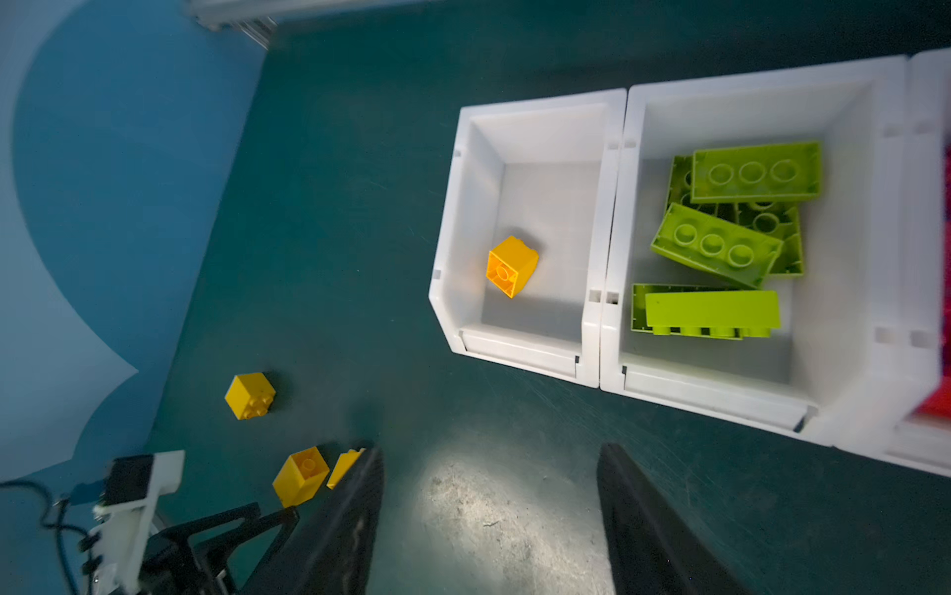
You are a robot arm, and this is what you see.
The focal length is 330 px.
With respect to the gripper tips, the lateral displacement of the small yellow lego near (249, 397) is 0.266 m left.
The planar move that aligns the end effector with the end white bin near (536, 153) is 0.047 m right and 0.055 m up.
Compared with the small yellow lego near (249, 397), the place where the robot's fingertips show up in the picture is lower.
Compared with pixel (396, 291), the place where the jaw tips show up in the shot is lower.
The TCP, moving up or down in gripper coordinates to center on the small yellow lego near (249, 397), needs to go 0.191 m down.
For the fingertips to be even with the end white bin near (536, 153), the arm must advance 0.240 m.
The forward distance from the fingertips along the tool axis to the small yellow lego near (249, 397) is 0.226 m.
